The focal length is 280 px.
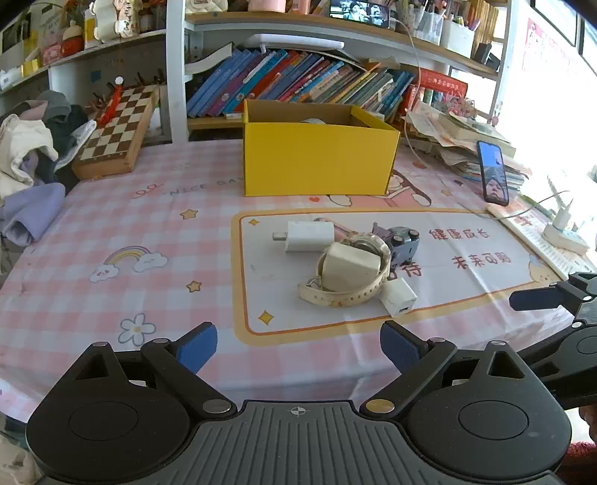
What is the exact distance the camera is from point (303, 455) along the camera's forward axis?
4.4 centimetres

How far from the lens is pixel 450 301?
0.941ft

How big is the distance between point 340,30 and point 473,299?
73.0 centimetres

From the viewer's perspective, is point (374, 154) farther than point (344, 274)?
Yes

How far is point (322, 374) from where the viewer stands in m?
0.216

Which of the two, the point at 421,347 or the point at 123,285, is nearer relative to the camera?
the point at 421,347

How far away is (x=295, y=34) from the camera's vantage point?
2.067ft

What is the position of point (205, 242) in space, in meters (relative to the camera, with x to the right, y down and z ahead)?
(-0.116, -0.018, 0.331)

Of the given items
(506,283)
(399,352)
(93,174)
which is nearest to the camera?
(399,352)

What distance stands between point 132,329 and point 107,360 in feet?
0.611

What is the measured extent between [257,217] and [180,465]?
354 mm

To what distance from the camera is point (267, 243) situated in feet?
1.108

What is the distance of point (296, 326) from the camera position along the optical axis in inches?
9.89

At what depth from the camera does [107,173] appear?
45.5cm

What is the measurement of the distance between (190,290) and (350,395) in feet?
0.623

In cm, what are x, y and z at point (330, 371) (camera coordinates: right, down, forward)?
(2.6, 9.5, 21.9)

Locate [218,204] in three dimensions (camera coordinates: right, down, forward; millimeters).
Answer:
(-120, -78, 398)

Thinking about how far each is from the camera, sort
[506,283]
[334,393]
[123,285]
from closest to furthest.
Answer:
[334,393]
[123,285]
[506,283]

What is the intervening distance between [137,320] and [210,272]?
3.81 inches

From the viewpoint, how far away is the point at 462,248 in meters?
0.369

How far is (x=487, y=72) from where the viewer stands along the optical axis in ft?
1.940

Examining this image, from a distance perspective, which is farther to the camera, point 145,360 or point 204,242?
point 204,242

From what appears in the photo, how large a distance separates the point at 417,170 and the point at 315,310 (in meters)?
0.486
